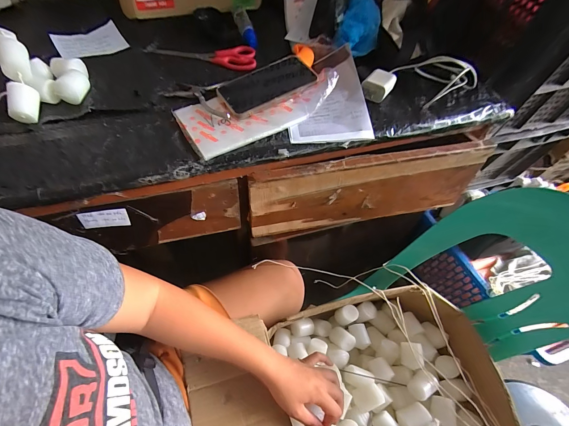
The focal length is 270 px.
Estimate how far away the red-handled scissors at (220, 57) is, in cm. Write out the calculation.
Opposite edges: (144, 51), (255, 51)
Physical size across the view: about 21.3 cm
Size in the image = 255 - 144 = 111 px
Distance = focal length * physical size / size in the image = 270 * 21.3 / 111 = 51.8 cm
